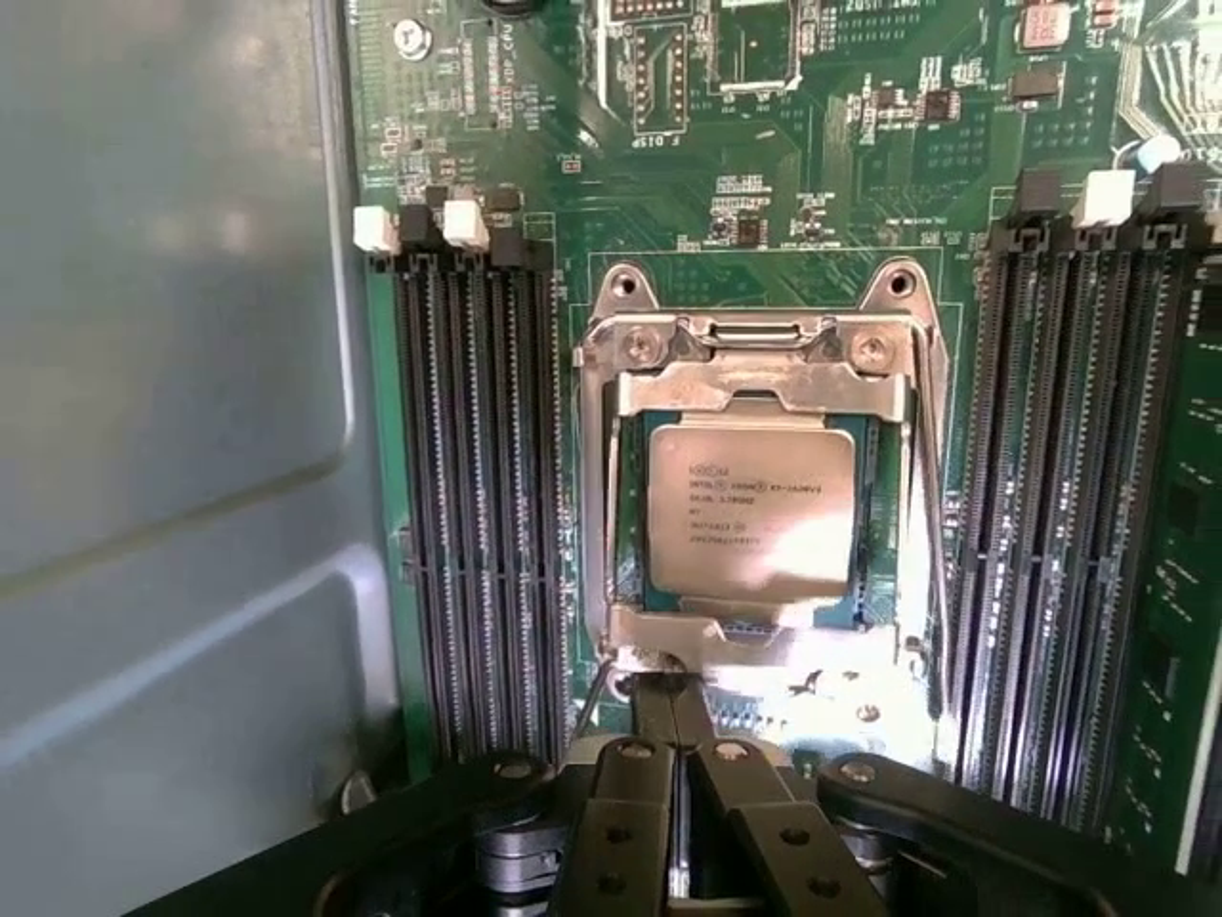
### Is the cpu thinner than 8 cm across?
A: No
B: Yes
B

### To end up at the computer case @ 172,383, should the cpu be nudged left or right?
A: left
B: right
A

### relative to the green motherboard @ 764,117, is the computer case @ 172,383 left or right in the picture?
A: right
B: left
B

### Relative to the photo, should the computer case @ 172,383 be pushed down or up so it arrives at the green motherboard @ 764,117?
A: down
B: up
B

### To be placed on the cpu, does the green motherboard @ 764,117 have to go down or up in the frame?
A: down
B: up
A

